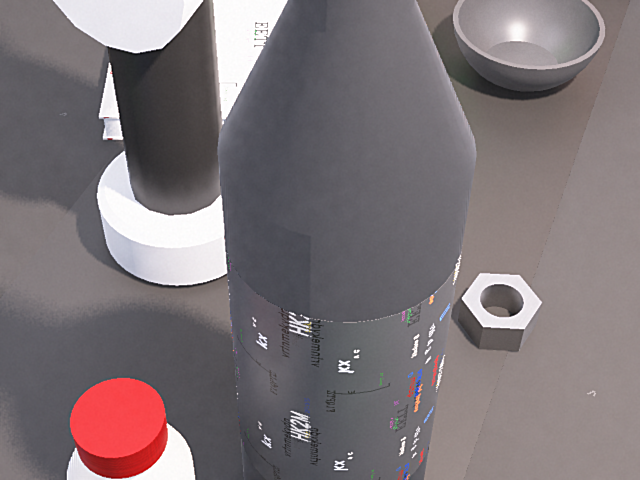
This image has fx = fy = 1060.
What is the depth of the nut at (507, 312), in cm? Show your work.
Physical span ~ 3.5 cm
Endpoints: (460, 309), (538, 314)
Span in the image = sqrt((538 - 460)**2 + (314 - 309)**2) = 78 px
Distance from the camera = focal length * physical span / span in the image = 1060 * 3.5 / 78 = 47.6 cm
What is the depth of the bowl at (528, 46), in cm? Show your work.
Physical span ~ 7.8 cm
Endpoints: (459, 46), (599, 46)
Span in the image = 599 - 459 = 140 px
Distance from the camera = focal length * physical span / span in the image = 1060 * 7.8 / 140 = 59.1 cm
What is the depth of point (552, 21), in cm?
64.1
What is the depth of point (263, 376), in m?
0.35
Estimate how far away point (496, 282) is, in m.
0.50
